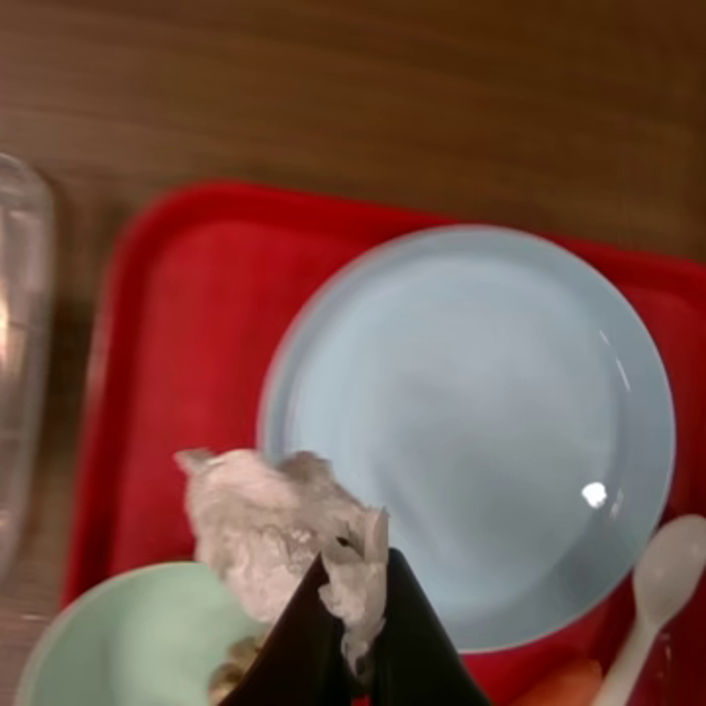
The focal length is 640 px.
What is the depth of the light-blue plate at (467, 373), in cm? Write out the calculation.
True size ~ 18.4 cm
Opposite edges: (343, 271), (630, 564)
Size in the image = sqrt((630 - 343)**2 + (564 - 271)**2) = 410 px
Distance = focal length * true size / size in the image = 640 * 18.4 / 410 = 28.7 cm
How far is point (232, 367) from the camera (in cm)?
28.4
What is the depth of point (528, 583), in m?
0.295
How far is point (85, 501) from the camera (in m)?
0.266
